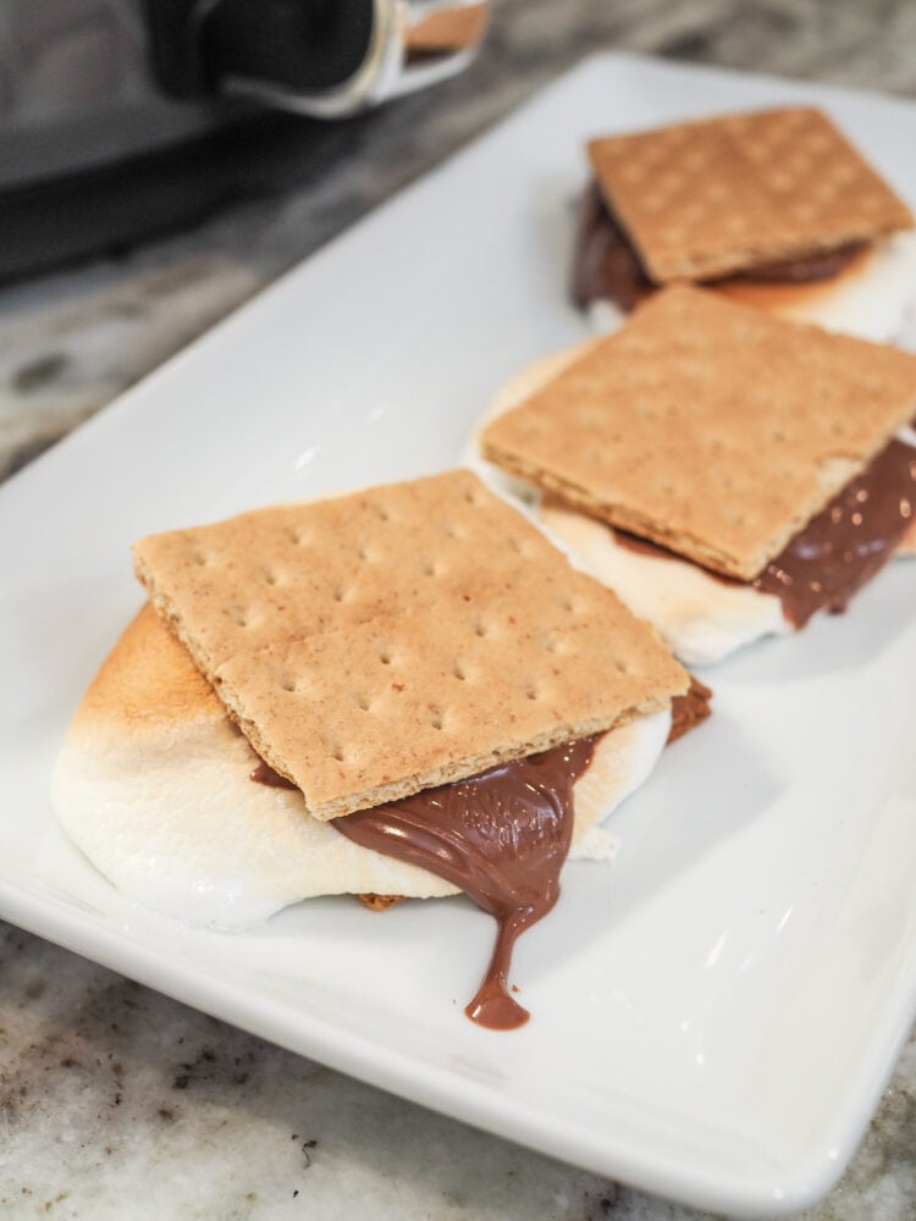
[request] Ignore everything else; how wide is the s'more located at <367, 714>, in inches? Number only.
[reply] 2.8
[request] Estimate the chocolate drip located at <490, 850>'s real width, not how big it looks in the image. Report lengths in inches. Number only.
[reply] 1.2
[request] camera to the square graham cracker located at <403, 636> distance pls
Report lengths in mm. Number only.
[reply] 259
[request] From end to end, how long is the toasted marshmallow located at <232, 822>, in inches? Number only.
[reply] 2.8
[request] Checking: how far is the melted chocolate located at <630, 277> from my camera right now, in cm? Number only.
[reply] 36.6
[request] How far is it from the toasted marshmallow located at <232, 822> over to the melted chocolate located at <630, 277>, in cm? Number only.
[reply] 16.2
